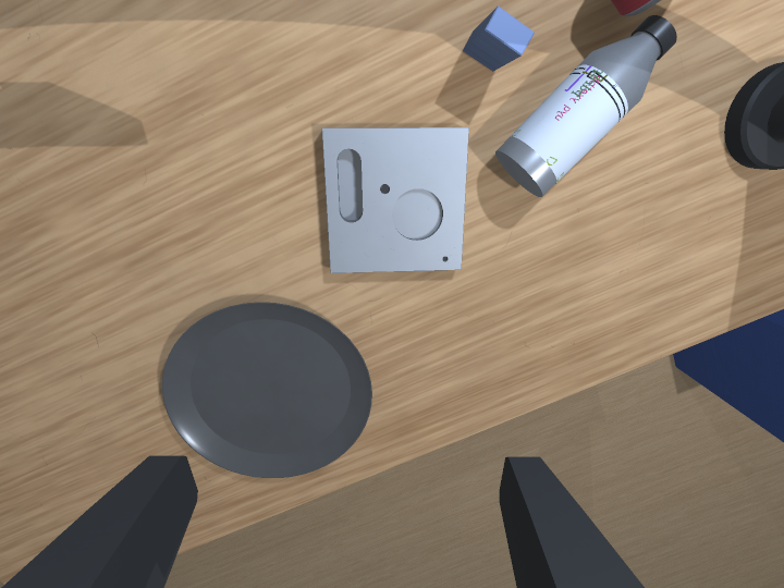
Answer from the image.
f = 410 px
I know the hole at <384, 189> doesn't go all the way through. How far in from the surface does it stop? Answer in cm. 1.1
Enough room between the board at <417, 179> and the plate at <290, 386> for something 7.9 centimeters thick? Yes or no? no
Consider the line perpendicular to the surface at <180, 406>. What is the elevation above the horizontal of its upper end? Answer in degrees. 62
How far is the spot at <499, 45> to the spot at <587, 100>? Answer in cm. 8.0
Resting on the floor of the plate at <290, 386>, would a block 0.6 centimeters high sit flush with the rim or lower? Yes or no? yes
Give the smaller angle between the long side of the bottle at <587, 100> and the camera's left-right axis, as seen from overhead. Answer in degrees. 46
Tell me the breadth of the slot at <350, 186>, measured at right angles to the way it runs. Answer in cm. 2.1
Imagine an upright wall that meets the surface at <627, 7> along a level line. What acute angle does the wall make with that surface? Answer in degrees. 2
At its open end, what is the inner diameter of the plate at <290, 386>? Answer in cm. 20.7
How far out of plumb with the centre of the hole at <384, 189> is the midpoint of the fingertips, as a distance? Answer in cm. 4.0
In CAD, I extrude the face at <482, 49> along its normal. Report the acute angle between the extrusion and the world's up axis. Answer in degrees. 90
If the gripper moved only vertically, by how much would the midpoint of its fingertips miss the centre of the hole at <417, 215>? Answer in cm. 5.5
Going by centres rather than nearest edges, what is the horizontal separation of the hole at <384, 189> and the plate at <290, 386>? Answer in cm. 23.8
